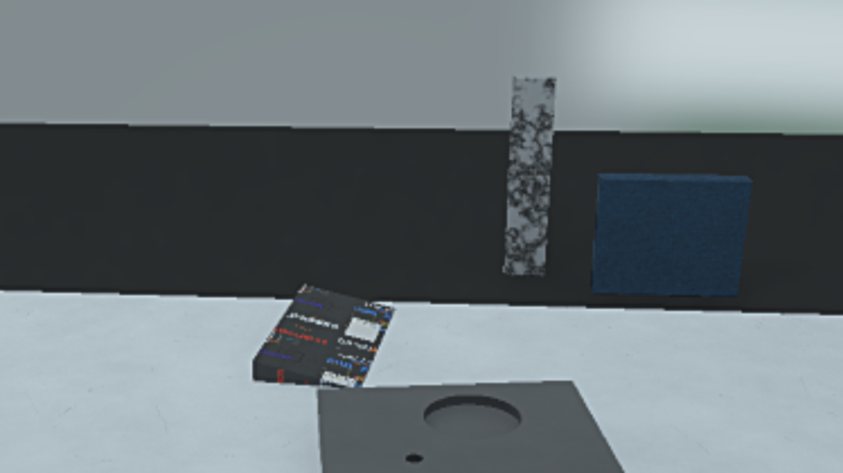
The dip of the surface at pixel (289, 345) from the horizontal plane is 12 degrees.
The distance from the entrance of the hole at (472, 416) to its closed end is 6 mm.
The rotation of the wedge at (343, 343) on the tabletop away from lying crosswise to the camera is 82 degrees.
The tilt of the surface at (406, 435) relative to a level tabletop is 0 degrees.
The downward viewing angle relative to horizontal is 18 degrees.
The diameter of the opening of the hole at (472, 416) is 54 mm.
